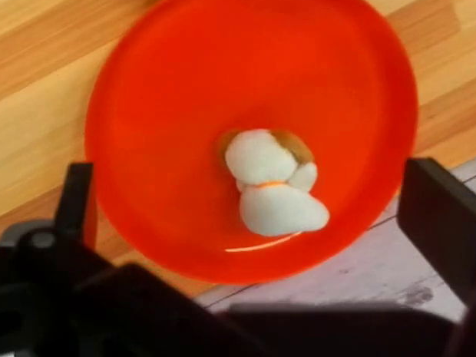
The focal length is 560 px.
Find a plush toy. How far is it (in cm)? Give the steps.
Position in the image: (269, 162)
Edges: (260, 129), (288, 233)
Apparent size = √((288 - 260)² + (233 - 129)²) = 108 px
Actual size ≈ 5.7 cm
Distance = focal length × actual size / apparent size = 560 × 5.7 / 108 = 29.6 cm
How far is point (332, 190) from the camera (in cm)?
34.0
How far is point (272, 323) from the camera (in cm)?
9.3
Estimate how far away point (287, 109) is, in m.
0.327
